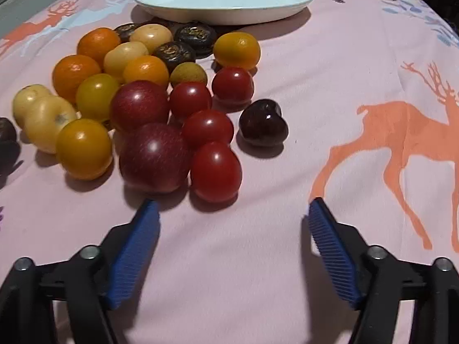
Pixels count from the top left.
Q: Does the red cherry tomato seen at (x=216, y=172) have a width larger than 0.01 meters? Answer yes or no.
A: yes
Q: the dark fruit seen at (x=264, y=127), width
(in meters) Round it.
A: 0.03 meters
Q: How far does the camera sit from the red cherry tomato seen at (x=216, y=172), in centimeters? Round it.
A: 12 centimeters
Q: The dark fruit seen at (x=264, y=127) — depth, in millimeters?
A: 149 millimeters
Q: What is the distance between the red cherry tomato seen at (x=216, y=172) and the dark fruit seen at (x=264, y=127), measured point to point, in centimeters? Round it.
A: 4 centimeters
